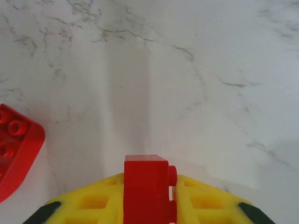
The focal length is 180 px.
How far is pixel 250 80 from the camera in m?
0.12

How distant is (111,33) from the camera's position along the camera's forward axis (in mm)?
143

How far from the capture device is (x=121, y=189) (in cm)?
7.4

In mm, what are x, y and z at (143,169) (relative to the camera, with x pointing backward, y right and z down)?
(-79, -2, 24)

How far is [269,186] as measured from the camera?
109 millimetres

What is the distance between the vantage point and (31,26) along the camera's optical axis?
0.16 meters

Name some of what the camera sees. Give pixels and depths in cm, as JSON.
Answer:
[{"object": "red brick", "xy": [146, 180], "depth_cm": 7.8}, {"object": "marble tabletop", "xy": [196, 70], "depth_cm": 12.7}]

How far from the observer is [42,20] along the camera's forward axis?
0.16 m

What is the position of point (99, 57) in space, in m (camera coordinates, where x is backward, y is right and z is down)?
(-0.141, -0.038, -0.043)

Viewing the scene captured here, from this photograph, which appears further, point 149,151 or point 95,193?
point 149,151

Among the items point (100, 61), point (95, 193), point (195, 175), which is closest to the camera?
point (95, 193)

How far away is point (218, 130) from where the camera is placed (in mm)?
118

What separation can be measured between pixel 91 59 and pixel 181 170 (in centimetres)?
10.5

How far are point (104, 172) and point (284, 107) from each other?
0.409 feet

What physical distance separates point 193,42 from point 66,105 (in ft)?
0.34

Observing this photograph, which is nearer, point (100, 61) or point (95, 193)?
point (95, 193)

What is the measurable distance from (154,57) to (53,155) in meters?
0.10

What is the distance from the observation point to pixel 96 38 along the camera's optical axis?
5.68 inches
